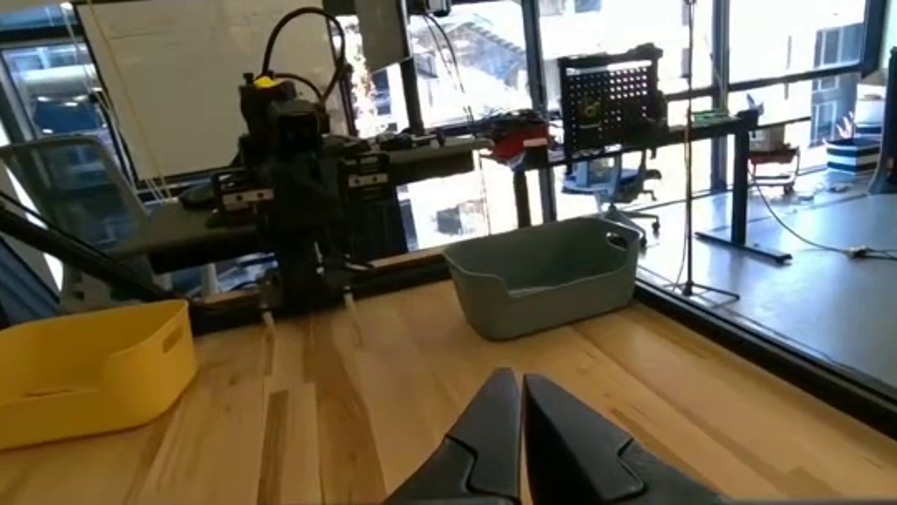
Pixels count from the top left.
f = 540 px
Q: need width of the grey bin at pixel [515, 301]
Give it in centimeters. No need to be exact.
A: 20 cm
Q: Estimate how far from the lens the grey bin at pixel [515, 301] is. Give it in centimeters. No need to be exact.
A: 54 cm
